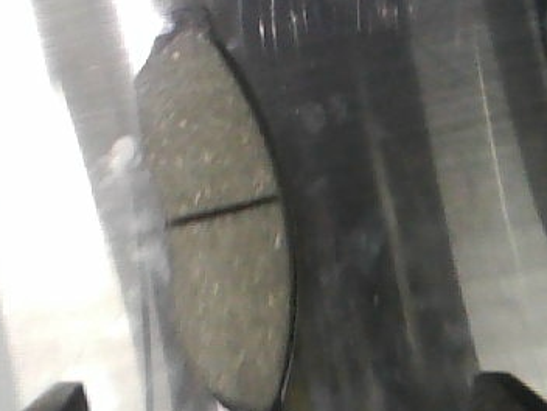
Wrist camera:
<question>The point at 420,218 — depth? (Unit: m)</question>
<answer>Approximately 0.218 metres.</answer>
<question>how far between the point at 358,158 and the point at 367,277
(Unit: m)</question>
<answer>I get 0.035 metres.</answer>
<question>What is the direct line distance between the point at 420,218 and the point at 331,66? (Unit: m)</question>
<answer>roughly 0.051 metres</answer>
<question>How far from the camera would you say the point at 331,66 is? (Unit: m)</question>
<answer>About 0.221 metres.</answer>
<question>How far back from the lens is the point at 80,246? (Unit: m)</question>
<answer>It's about 0.227 metres away.</answer>
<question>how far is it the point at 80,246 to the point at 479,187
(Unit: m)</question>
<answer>It's about 0.117 metres.</answer>
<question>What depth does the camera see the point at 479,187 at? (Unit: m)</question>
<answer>That's 0.216 metres.</answer>
